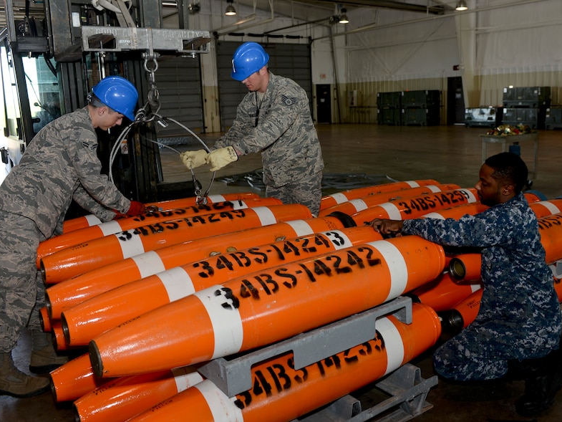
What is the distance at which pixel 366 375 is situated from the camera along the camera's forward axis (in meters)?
2.82

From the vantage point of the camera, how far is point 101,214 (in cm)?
400

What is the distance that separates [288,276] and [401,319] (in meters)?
0.84

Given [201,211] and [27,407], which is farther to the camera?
[201,211]

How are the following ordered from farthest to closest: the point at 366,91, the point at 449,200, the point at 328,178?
the point at 366,91 > the point at 328,178 > the point at 449,200

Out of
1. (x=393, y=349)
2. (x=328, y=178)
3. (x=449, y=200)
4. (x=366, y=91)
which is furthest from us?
(x=366, y=91)

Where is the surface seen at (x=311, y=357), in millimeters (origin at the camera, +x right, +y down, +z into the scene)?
(153, 744, 2562)

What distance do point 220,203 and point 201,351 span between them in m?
2.12

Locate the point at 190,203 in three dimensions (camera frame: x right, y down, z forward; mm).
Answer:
(-831, -65, 4585)

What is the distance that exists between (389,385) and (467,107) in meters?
21.1

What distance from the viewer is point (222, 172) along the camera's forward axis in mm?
12367

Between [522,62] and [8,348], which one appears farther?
[522,62]

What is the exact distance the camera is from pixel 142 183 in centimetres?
560

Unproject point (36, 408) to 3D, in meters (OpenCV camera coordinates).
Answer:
(-1.54, 1.24, 3.14)

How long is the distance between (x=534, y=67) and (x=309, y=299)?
2155cm

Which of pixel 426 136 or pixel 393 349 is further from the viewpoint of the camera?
pixel 426 136

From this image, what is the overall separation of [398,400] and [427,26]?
2427 cm

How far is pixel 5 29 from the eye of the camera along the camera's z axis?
6.03 m

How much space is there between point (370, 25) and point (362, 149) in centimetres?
1218

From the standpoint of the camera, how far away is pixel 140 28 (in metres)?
3.50

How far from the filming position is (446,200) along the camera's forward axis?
4956 mm

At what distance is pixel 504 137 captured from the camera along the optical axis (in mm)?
8960

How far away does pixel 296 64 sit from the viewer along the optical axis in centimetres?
2679
